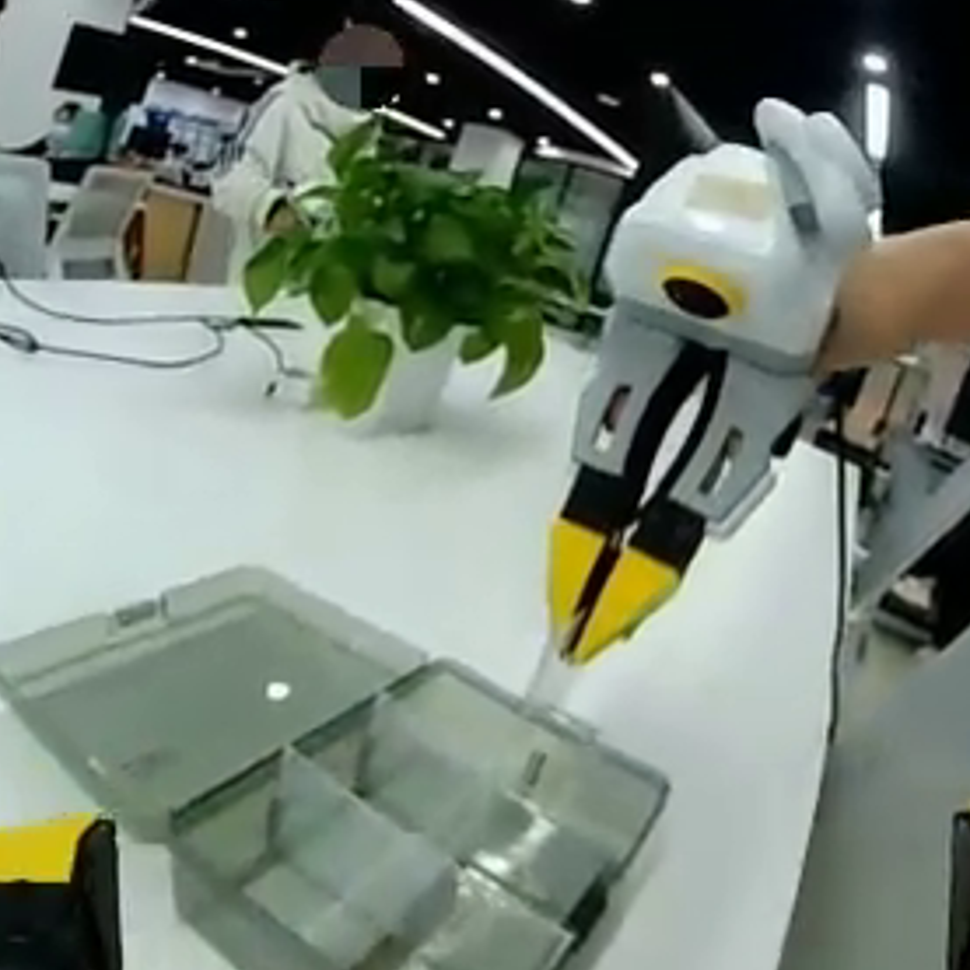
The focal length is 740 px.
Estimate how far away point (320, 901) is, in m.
0.225
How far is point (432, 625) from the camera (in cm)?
43.3
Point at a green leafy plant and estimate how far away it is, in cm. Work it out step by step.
Position in the image: (460, 257)
Edges: (328, 406), (486, 187)
Span in pixels = √((486 - 328)² + (406 - 187)²) = 270 px
True span ≈ 26.5 cm
Depth = focal length · true span / span in pixels = 740 · 26.5 / 270 = 72.6 cm
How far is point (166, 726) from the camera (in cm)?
24.5
